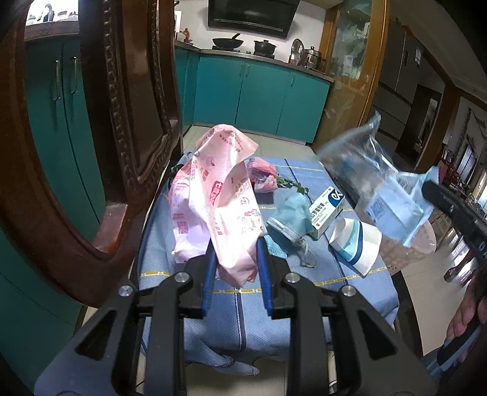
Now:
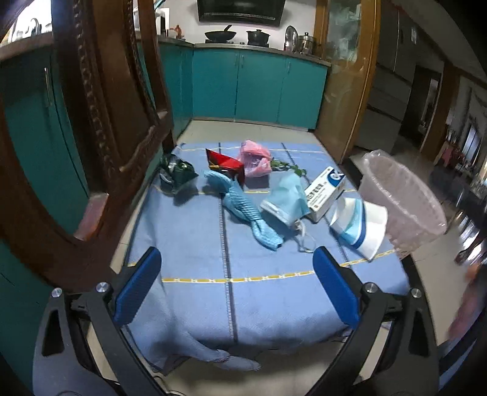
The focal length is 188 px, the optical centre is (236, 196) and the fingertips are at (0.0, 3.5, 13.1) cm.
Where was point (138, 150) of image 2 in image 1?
[153, 159]
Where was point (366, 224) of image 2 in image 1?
[362, 243]
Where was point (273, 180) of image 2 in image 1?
[277, 196]
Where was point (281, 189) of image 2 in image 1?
[288, 208]
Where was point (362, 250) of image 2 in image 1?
[357, 266]
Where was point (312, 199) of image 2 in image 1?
[314, 217]
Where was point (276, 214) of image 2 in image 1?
[282, 231]
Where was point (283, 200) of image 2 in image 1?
[289, 218]
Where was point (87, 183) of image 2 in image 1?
[103, 189]
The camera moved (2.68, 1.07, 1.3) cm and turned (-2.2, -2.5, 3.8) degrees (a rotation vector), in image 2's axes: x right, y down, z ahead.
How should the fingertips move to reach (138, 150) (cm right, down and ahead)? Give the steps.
In image 1: (153, 159)
Lens distortion: too large to triangulate
Estimated depth ~ 22.8 cm
Right of the camera ~ -13.4 cm
Down from the camera ~ -6.4 cm
From the fingertips = (right, down, depth) - fingertips = (-13.4, -6.4, 22.8) - (0.0, 3.5, 13.1) = (-13.4, -9.9, 9.7) cm
Is that point where the fingertips would close? no
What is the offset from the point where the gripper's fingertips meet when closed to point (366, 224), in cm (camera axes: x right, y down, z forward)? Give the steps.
In image 1: (362, 243)
Lens distortion: too large to triangulate
Estimated depth ~ 22.8 cm
Right of the camera ~ 19.4 cm
Down from the camera ~ 4.2 cm
From the fingertips = (right, down, depth) - fingertips = (19.4, 4.2, 22.8) - (0.0, 3.5, 13.1) = (19.4, 0.7, 9.7) cm
Is that point where the fingertips would close? no
